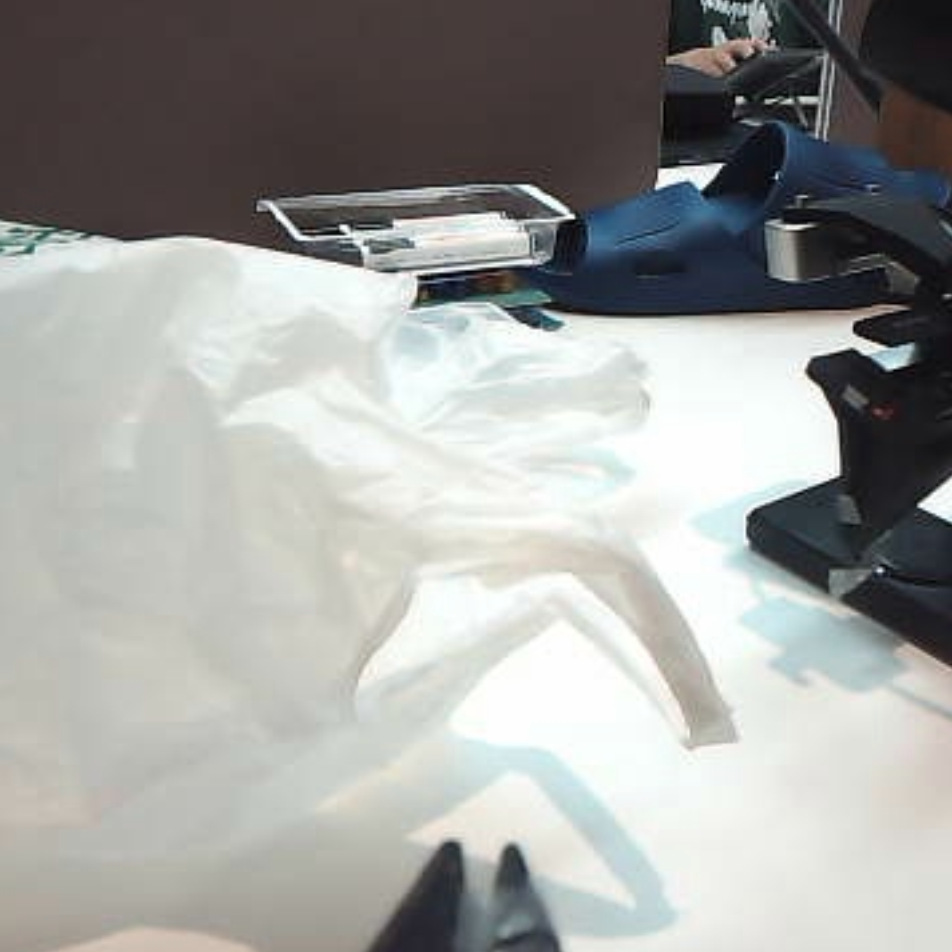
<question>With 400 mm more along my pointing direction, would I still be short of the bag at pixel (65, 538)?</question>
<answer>No.</answer>
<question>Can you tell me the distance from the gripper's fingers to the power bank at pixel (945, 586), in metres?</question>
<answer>Something like 0.410 m.</answer>
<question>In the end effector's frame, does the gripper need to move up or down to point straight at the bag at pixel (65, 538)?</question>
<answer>For pointing at the bag at pixel (65, 538), the required vertical shift in the gripper frame is down.</answer>
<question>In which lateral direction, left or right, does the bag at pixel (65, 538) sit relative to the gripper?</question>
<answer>Should be left.</answer>
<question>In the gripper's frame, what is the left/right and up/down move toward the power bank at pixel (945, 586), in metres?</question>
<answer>Move the gripper 0.143 m to the right and 0.214 m down.</answer>
